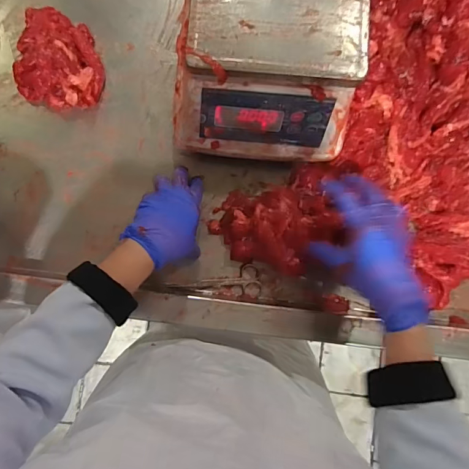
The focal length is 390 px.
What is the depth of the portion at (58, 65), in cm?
58.5
